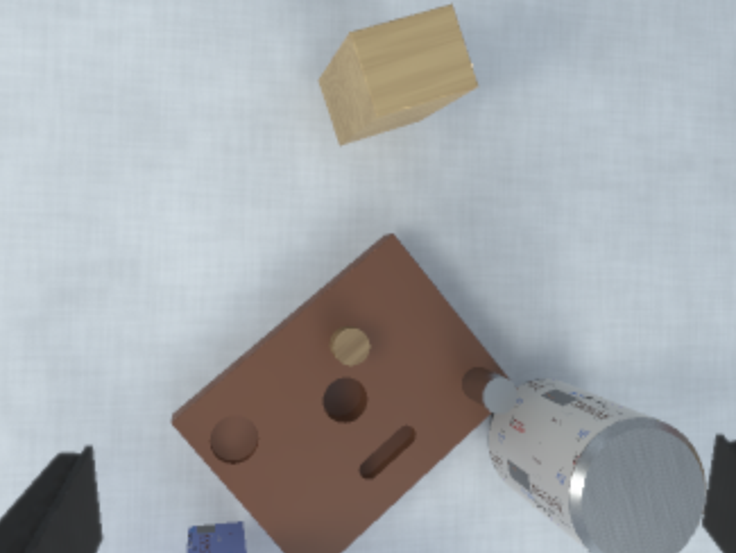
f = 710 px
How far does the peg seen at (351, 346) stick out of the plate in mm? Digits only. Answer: 12
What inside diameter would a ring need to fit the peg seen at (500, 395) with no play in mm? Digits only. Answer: 20
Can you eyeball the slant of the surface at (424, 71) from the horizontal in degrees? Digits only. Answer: 0
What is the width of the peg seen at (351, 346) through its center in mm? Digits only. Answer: 21
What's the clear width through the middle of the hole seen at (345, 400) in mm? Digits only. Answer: 26
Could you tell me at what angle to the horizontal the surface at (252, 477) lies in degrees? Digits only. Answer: 0
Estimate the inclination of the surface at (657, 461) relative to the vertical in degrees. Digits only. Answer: 90
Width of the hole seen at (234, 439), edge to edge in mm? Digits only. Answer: 27
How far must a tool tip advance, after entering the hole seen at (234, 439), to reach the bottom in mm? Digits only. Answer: 6
